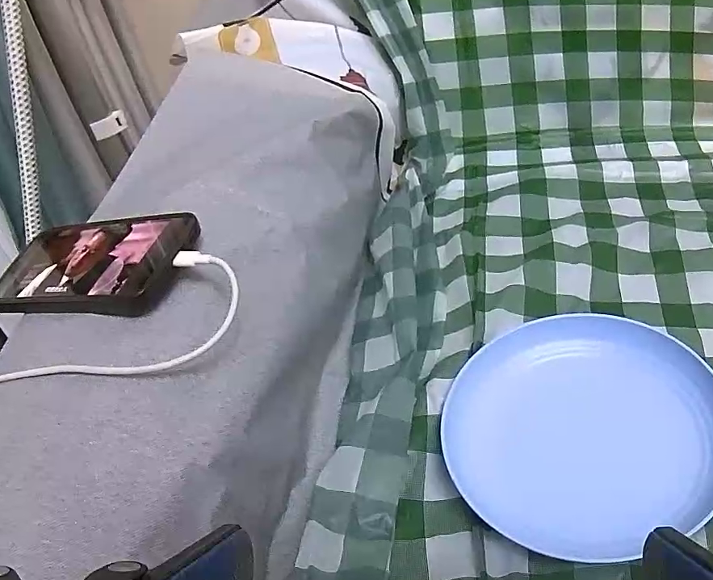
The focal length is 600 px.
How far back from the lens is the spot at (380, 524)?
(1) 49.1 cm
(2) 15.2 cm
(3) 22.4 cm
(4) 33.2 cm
4
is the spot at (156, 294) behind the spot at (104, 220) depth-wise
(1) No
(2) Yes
1
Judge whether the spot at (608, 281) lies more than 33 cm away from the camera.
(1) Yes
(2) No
1
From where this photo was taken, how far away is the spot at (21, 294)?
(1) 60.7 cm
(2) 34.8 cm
2
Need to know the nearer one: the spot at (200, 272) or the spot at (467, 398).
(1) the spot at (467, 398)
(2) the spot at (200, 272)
2
